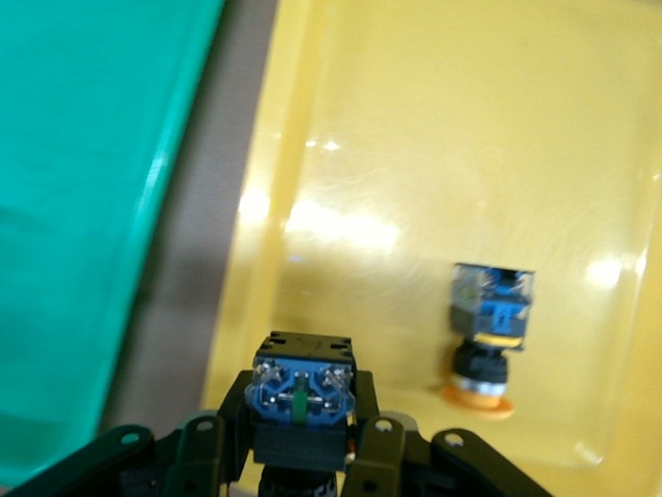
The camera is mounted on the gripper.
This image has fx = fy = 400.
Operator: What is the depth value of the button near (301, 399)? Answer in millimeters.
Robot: roughly 127 mm
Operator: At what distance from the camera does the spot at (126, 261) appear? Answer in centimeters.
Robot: roughly 19.7 cm
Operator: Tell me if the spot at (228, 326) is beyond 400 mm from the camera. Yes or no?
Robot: no
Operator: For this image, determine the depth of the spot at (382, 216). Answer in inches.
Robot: roughly 9.0 in
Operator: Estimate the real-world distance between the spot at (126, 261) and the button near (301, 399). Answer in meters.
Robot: roughly 0.123 m
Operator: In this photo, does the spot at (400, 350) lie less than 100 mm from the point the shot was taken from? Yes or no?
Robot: no
